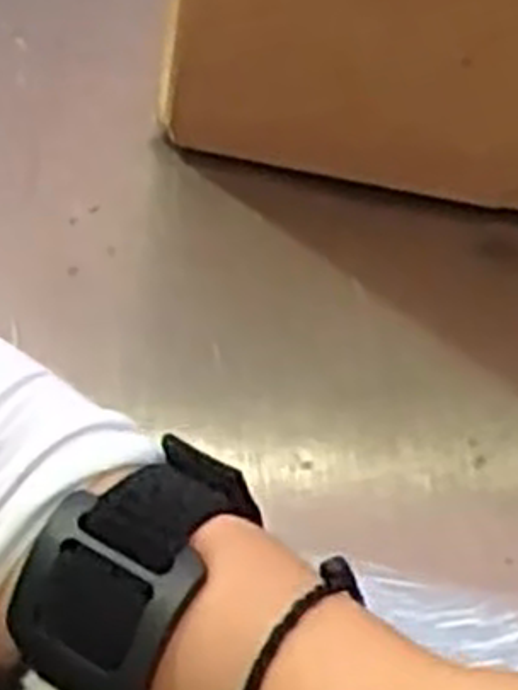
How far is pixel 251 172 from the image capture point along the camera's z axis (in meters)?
0.422

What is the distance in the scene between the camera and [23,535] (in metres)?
0.271

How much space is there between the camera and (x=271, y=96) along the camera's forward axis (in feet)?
1.270

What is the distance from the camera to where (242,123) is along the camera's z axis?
0.400 m

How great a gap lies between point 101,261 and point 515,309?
140 mm

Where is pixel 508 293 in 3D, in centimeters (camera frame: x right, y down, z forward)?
(8.4, -1.8, 43.0)

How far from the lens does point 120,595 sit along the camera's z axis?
25.5 centimetres

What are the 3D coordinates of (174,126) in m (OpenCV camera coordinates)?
(-0.028, -0.072, 0.407)

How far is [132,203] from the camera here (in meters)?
0.407

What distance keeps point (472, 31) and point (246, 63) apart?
7.0 cm

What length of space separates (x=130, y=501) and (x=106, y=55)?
0.226m

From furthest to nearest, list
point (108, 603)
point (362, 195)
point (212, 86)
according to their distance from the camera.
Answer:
1. point (362, 195)
2. point (212, 86)
3. point (108, 603)

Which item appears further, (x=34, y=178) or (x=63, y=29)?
(x=63, y=29)

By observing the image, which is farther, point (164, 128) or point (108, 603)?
point (164, 128)

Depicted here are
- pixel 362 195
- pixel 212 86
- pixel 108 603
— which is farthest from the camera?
pixel 362 195

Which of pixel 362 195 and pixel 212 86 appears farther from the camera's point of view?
pixel 362 195

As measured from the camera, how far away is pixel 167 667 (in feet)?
0.822

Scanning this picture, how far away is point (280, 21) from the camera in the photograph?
1.182 ft

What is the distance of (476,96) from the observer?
1.217ft

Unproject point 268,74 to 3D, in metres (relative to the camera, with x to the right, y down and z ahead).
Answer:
(0.003, -0.084, 0.380)

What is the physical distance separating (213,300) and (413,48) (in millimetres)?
103

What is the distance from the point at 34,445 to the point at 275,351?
141 millimetres
